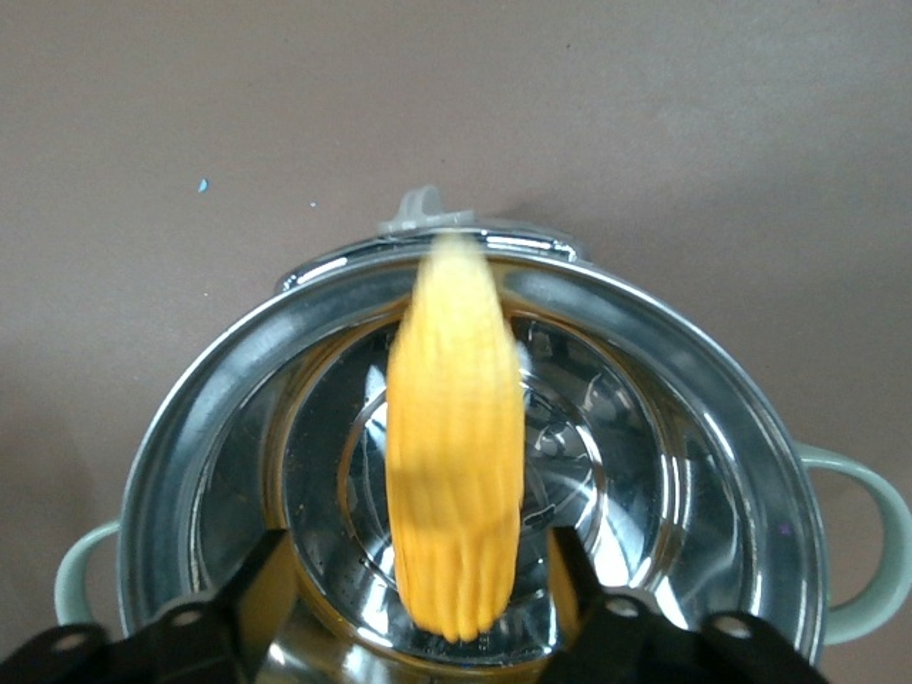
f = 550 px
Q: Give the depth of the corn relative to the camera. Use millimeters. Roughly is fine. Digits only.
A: 177
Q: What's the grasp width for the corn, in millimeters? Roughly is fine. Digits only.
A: 46
